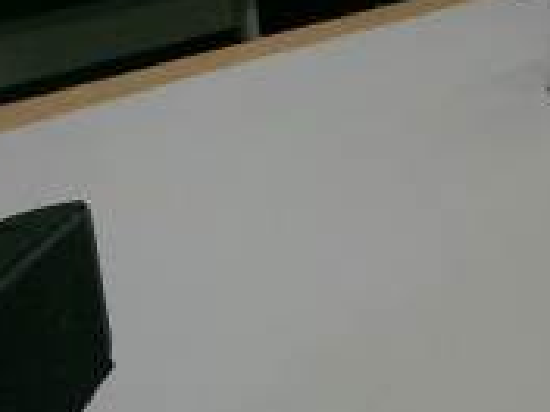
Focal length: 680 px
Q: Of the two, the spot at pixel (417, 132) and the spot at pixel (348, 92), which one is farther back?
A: the spot at pixel (348, 92)
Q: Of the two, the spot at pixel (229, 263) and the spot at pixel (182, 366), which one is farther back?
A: the spot at pixel (229, 263)
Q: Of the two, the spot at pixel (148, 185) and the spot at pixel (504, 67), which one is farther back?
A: the spot at pixel (504, 67)
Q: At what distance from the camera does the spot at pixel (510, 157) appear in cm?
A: 39.1 cm
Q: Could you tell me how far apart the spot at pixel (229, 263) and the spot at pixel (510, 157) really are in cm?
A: 18.1 cm
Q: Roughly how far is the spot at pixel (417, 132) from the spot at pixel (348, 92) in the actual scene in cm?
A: 8.3 cm
